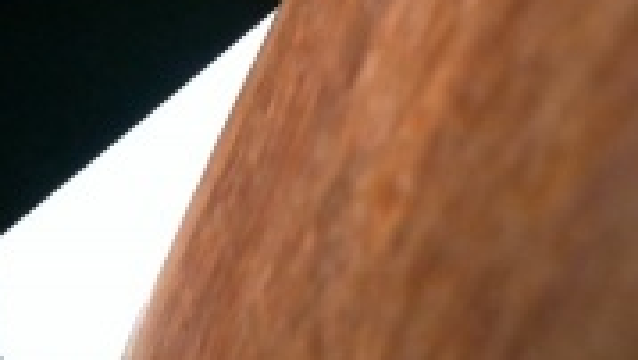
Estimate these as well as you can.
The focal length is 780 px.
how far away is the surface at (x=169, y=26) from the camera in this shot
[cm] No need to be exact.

123 cm or so.

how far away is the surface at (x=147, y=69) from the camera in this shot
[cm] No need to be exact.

124 cm or so.

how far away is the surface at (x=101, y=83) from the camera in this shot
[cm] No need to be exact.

122 cm or so.

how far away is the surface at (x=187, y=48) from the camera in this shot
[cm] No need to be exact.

126 cm or so.

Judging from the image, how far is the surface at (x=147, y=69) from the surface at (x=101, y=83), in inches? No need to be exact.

Straight line: 3 in.

